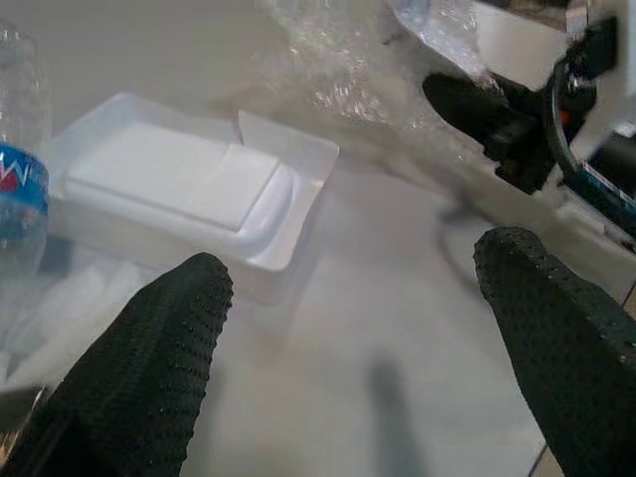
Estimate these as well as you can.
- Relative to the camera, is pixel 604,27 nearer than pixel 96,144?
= Yes.
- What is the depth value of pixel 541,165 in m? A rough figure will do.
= 0.19
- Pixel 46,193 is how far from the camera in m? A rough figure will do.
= 0.18
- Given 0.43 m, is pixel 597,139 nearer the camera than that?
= Yes.
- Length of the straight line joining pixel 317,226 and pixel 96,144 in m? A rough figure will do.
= 0.13
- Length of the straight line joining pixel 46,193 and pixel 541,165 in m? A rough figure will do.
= 0.22
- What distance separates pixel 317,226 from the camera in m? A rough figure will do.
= 0.25
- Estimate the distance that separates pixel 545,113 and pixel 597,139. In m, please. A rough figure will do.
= 0.04
